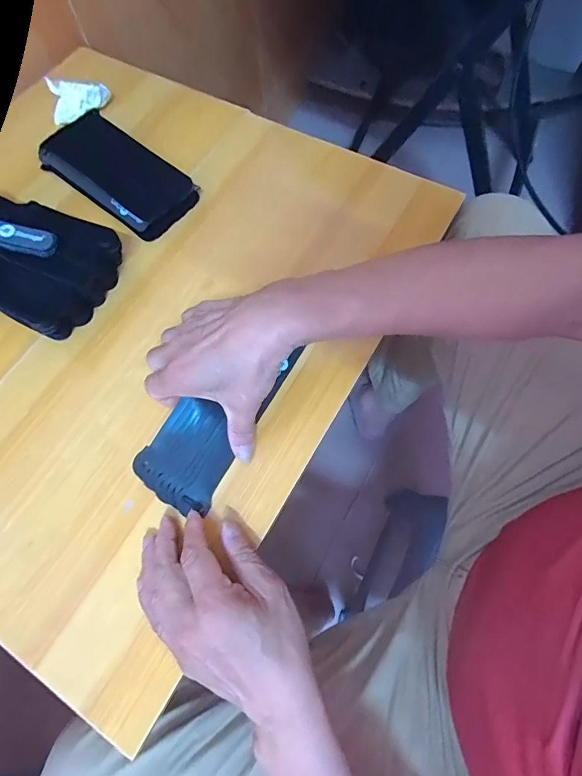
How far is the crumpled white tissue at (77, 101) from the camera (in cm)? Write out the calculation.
Edges: (49, 90), (110, 91)
Physical size ≈ 7.8 cm
Size in the image = √((110 − 49)² + (91 − 90)²) = 61 px
Focal length ≈ 400 px
Depth = focal length × physical size / size in the image = 400 × 7.8 / 61 = 51.1 cm
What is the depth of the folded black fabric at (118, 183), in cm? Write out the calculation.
Edges: (57, 130), (180, 219)
Physical size ≈ 17.6 cm
Size in the image = √((180 − 57)² + (219 − 130)²) = 152 px
Depth = focal length × physical size / size in the image = 400 × 17.6 / 152 = 46.3 cm
